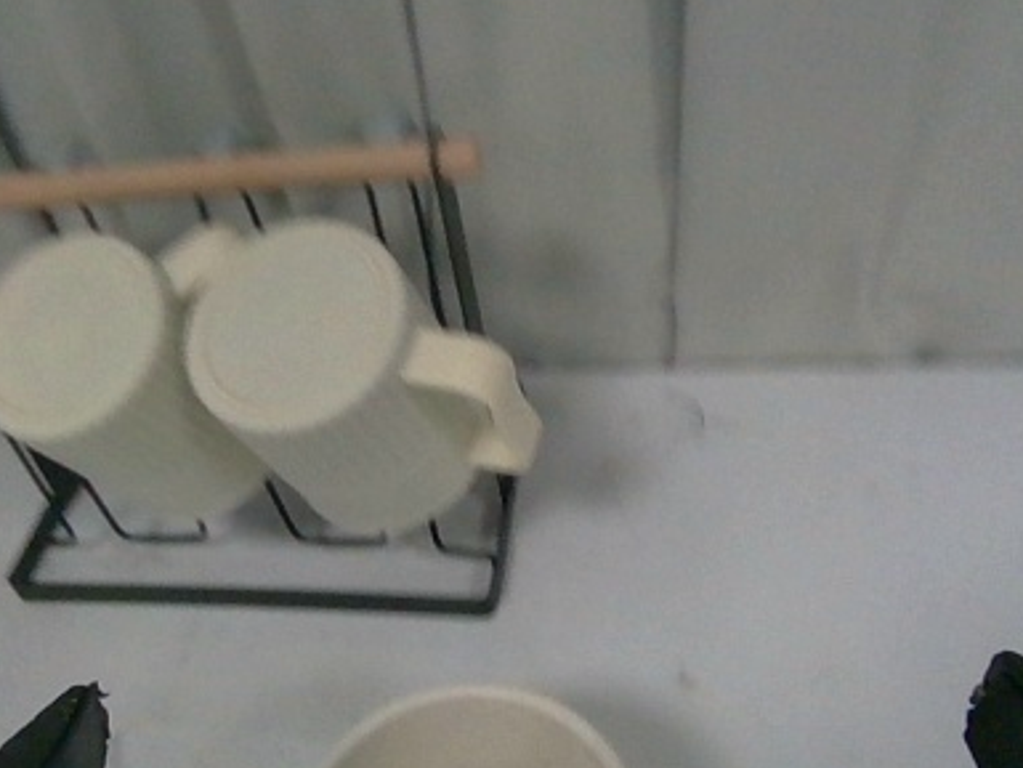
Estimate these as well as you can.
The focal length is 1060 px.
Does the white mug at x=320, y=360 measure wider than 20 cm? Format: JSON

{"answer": false}

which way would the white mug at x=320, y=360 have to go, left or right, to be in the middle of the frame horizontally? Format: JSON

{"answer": "right"}

